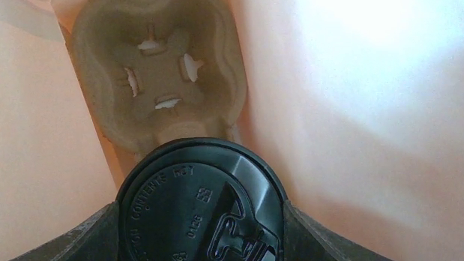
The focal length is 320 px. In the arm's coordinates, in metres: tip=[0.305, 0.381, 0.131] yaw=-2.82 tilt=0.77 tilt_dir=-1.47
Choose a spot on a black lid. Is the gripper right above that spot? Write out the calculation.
Black lid: at (201, 198)
Going straight down, the gripper lands at: (201, 210)
Offset right in the image ≈ -0.002 m
Offset up in the image ≈ 0.007 m
Image right, in the arm's axes = (cos(yaw), sin(yaw)) = (cos(-2.82), sin(-2.82)) = (-0.949, -0.316)
Image up, in the arm's axes = (-sin(yaw), cos(yaw)) = (0.316, -0.949)
Move = offset right × image right + offset up × image up = -0.002 × (-0.949, -0.316) + 0.007 × (0.316, -0.949) = (0.004, -0.006) m
Goal = tip + move = (0.305, 0.381) + (0.004, -0.006) = (0.309, 0.375) m
Length of the move = √(0.004² + (-0.006)²) = 0.007 m
Lined up (within 0.02 m)? 0.007 < 0.02, so yes
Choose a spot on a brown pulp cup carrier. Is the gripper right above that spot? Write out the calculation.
Brown pulp cup carrier: at (157, 55)
Going straight down, the gripper lands at: (201, 210)
Offset right in the image ≈ -0.015 m
Offset up in the image ≈ 0.078 m
Image right, in the arm's axes = (cos(yaw), sin(yaw)) = (cos(-2.82), sin(-2.82)) = (-0.949, -0.316)
Image up, in the arm's axes = (-sin(yaw), cos(yaw)) = (0.316, -0.949)
Move = offset right × image right + offset up × image up = -0.015 × (-0.949, -0.316) + 0.078 × (0.316, -0.949) = (0.039, -0.069) m
Goal = tip + move = (0.305, 0.381) + (0.039, -0.069) = (0.344, 0.312) m
Length of the move = √(0.039² + (-0.069)²) = 0.079 m
Lined up (within 0.02 m)? 0.079 ≥ 0.02, so no
